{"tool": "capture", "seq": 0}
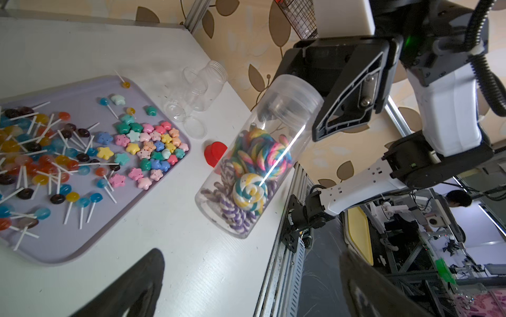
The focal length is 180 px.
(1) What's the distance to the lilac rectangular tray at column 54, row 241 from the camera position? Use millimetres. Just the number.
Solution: 235
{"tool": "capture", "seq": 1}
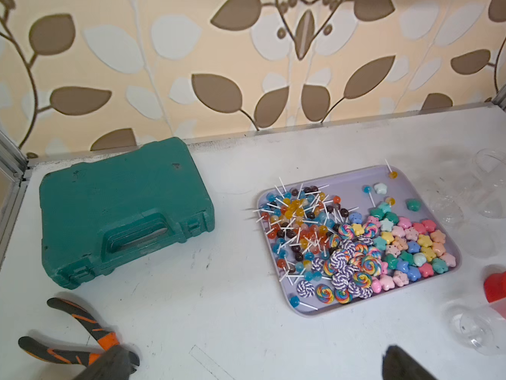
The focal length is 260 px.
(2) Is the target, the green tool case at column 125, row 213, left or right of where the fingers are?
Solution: left
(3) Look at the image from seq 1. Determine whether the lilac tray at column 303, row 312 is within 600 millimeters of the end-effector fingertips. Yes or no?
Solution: Yes.
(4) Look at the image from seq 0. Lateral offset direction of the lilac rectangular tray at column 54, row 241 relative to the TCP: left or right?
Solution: left
